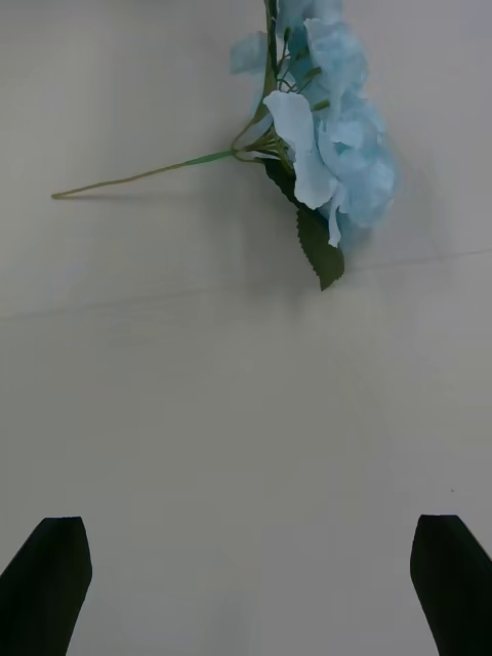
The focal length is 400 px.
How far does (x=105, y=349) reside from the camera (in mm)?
318

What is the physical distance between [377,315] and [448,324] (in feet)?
0.158

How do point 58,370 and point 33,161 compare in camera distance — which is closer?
point 58,370

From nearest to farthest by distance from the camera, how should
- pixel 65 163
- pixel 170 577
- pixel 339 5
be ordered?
1. pixel 339 5
2. pixel 170 577
3. pixel 65 163

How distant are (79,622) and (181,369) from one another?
0.184m

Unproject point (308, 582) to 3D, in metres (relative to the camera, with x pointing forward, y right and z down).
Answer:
(0.254, 0.043, 0.162)

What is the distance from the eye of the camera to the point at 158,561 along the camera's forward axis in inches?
10.71

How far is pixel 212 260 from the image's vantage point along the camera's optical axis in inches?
12.69

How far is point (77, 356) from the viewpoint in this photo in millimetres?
321

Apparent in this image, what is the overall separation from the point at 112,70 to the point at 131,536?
0.419 m

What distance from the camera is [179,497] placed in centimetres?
28.0

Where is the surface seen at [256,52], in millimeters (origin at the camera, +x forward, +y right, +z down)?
(288, 12, -200)

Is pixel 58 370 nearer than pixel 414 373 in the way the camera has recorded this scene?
No

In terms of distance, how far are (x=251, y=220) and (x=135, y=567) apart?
0.269 metres

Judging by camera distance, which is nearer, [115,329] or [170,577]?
[170,577]

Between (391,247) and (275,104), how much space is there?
142 millimetres

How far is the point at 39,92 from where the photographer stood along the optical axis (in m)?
0.401

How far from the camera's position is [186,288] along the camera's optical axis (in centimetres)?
32.0

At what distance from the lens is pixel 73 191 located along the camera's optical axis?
36.3 cm

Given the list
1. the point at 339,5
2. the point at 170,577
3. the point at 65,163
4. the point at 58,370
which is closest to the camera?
the point at 339,5

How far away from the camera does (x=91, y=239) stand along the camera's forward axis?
0.346 meters

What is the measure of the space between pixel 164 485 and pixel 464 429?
0.207 metres

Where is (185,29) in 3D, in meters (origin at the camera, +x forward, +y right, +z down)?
(0.390, -0.055, -0.294)
